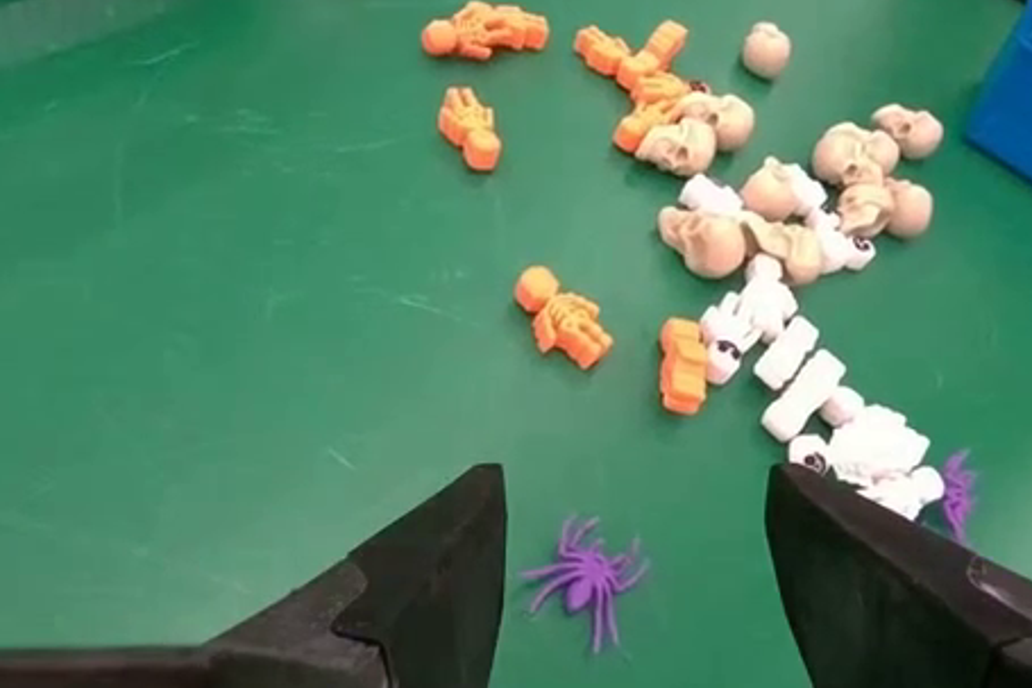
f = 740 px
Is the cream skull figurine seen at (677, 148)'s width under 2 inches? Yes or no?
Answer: yes
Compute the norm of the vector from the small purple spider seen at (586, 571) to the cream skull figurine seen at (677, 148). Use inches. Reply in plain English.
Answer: ~6.1 inches
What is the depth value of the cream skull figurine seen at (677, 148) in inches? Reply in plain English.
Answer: Its depth is about 10.4 inches.
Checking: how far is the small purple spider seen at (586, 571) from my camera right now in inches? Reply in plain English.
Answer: Maybe 7.2 inches.
